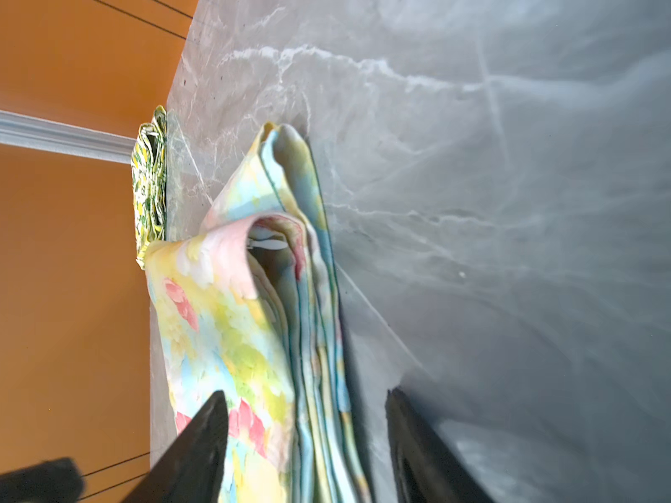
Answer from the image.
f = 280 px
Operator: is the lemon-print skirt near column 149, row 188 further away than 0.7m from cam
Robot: no
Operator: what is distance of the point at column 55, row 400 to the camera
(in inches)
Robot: Close to 18.6in.
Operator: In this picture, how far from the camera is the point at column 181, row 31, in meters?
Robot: The point at column 181, row 31 sits about 0.392m away.
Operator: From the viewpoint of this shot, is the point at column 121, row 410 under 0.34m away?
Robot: no
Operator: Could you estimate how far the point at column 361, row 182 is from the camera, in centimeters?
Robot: Estimated at 11.5cm.
